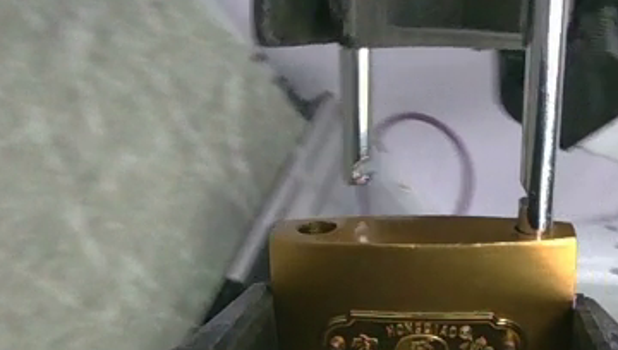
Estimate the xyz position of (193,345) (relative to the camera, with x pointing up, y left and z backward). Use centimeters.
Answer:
(-2.6, 1.7, -11.5)

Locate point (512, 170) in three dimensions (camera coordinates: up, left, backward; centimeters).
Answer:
(0.5, -22.2, -78.8)

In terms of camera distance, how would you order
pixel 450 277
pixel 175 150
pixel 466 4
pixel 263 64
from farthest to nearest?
1. pixel 263 64
2. pixel 175 150
3. pixel 466 4
4. pixel 450 277

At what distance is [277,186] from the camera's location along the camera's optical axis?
0.695m

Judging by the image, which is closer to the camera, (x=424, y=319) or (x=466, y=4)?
(x=424, y=319)

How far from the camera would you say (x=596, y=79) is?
300 millimetres

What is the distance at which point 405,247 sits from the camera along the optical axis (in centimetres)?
12.6

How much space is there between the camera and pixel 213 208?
631 mm

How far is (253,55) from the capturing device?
2.458ft

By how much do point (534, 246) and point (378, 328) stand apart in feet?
0.102

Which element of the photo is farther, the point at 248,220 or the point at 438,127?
the point at 438,127

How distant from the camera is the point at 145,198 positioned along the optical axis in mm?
587

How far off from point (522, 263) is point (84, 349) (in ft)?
1.420

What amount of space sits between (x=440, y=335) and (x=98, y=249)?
1.465 ft

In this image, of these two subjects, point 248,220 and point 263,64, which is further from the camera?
point 263,64

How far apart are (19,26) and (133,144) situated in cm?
10.8

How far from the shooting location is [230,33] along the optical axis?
73.0cm

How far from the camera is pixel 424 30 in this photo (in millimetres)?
155

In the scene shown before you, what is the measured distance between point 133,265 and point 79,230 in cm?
4.3

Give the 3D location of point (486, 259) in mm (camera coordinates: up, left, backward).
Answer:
(-14, -30, -123)

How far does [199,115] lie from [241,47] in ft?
0.342

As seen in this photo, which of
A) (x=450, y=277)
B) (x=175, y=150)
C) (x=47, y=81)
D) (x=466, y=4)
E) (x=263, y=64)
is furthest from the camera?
(x=263, y=64)

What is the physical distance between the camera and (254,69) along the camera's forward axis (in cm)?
73.8
